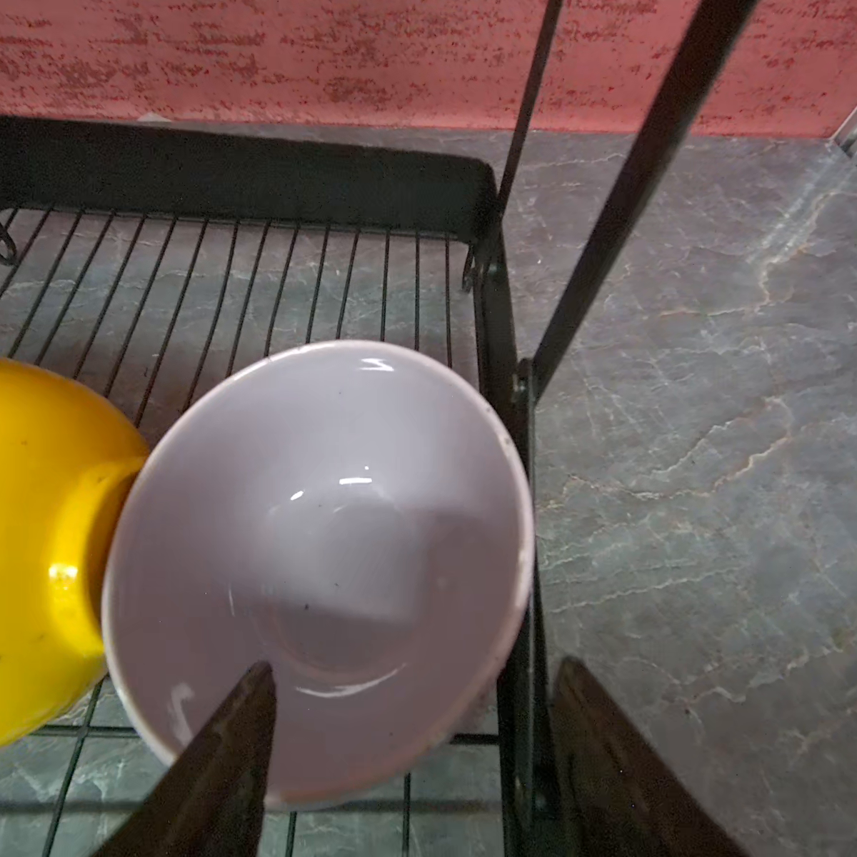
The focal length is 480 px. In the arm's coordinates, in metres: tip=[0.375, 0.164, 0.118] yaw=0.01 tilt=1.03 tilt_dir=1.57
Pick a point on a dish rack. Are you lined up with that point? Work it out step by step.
Dish rack: at (190, 158)
Spot straight below the gripper: (401, 716)
Offset right in the picture ≈ -0.110 m
Offset up in the picture ≈ 0.235 m
Picture right, in the arm's axes = (cos(yaw), sin(yaw)) = (cos(0.01), sin(0.01)) = (1.000, 0.010)
Picture up, in the arm's axes = (-sin(yaw), cos(yaw)) = (-0.010, 1.000)
Move = offset right × picture right + offset up × picture up = -0.110 × (1.000, 0.010) + 0.235 × (-0.010, 1.000) = (-0.112, 0.234) m
New position = tip + move = (0.375, 0.164) + (-0.112, 0.234) = (0.263, 0.398) m
Distance to move = √((-0.112)² + 0.234²) = 0.259 m
Lined up (within 0.02 m)? 0.259 ≥ 0.02, so no
